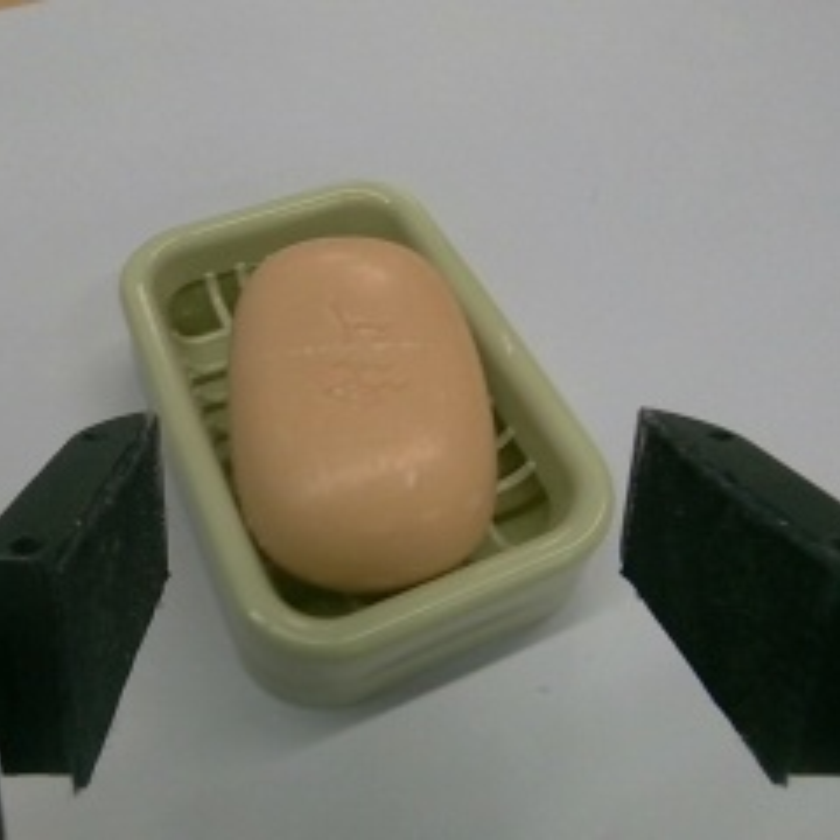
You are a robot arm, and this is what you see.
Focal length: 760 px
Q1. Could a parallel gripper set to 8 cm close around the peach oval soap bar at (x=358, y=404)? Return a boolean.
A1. true

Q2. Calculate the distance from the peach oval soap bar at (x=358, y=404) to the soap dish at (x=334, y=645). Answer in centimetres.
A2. 4.8 cm

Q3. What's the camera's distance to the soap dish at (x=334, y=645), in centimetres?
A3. 14.0 cm

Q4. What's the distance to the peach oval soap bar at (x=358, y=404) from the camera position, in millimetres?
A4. 155 mm

